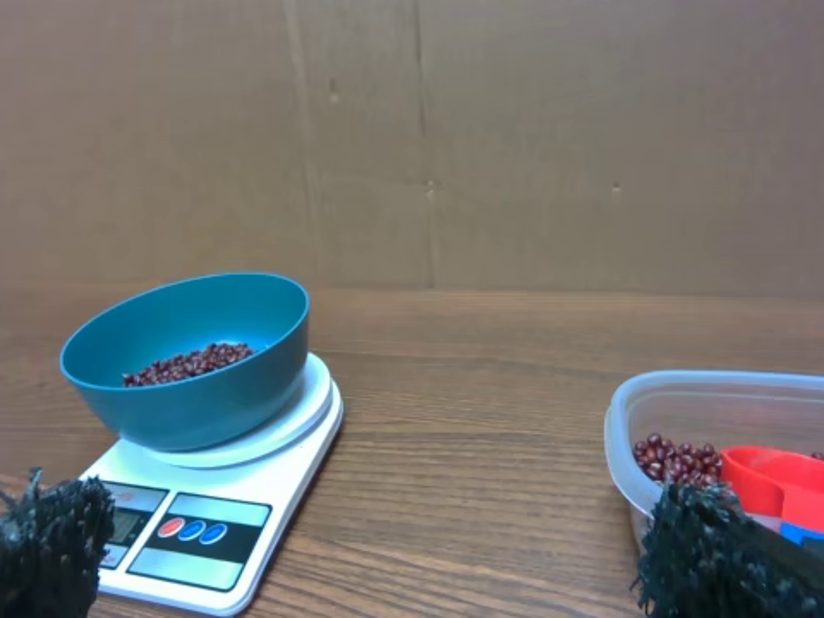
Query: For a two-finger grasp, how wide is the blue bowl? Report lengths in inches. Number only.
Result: 5.3
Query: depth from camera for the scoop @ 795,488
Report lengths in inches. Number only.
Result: 9.6
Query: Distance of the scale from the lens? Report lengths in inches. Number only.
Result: 13.3
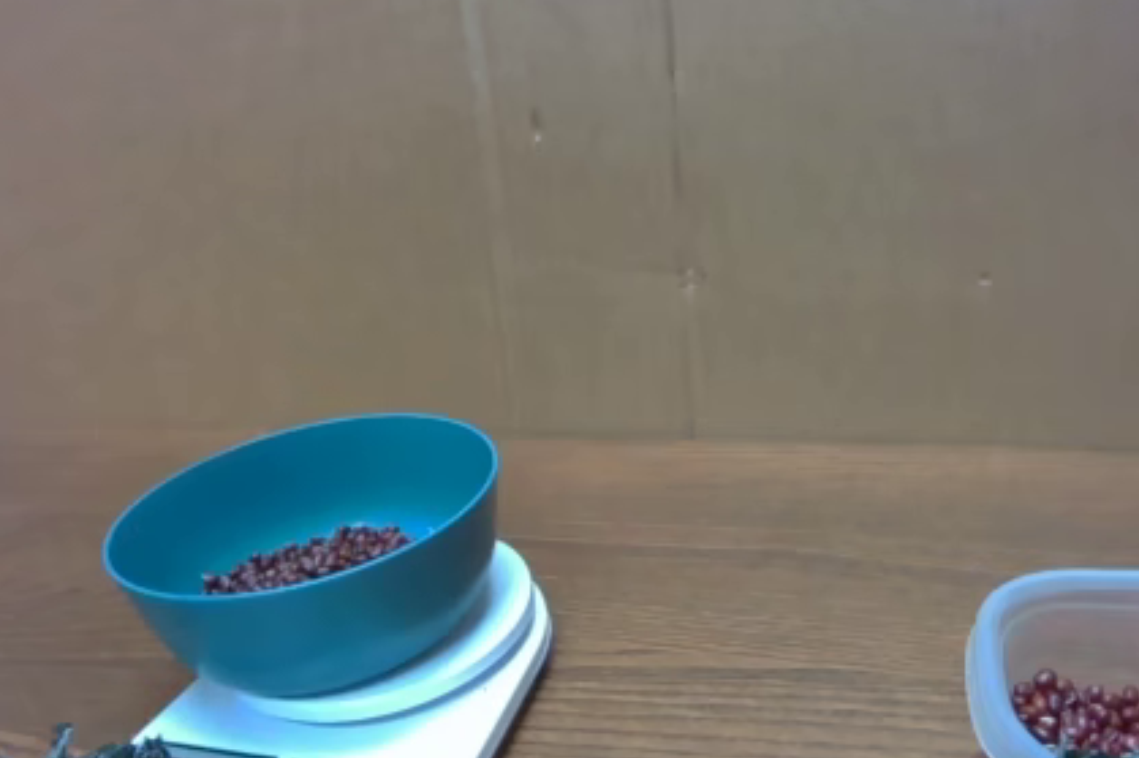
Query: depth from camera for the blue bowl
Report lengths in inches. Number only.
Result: 18.5
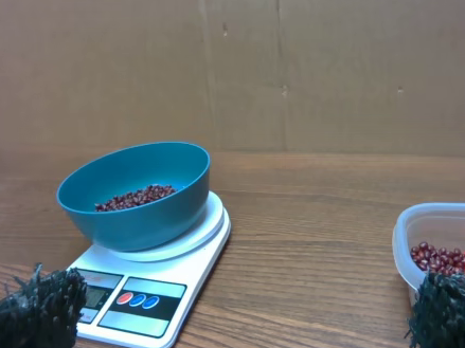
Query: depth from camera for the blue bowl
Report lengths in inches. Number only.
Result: 12.9
